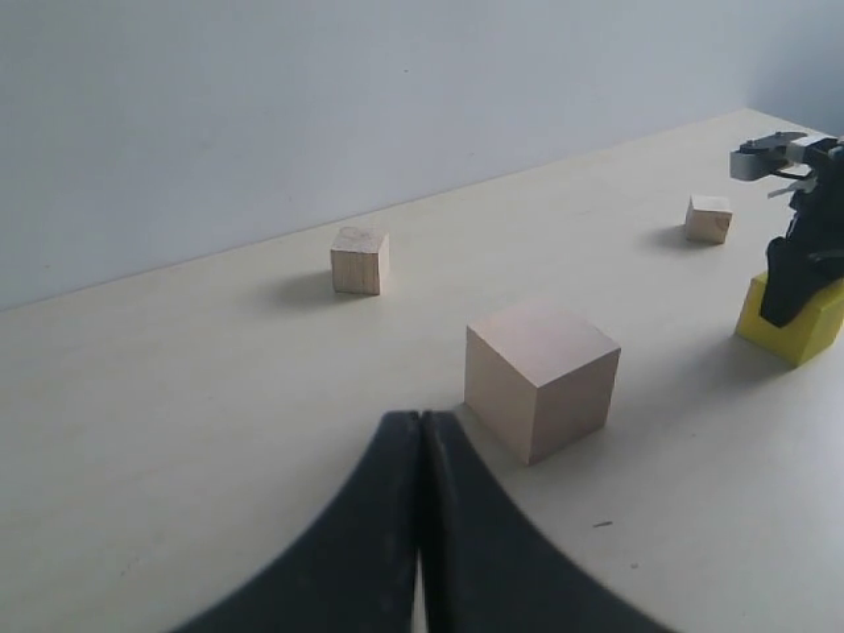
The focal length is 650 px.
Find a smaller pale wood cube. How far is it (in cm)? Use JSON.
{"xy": [359, 249], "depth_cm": 63.4}
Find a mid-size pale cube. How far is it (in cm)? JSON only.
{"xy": [541, 365], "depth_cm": 44.6}
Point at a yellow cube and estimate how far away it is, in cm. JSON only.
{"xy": [798, 342], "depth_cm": 54.5}
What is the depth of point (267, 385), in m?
0.551
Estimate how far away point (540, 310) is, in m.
0.500
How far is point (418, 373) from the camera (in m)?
0.559
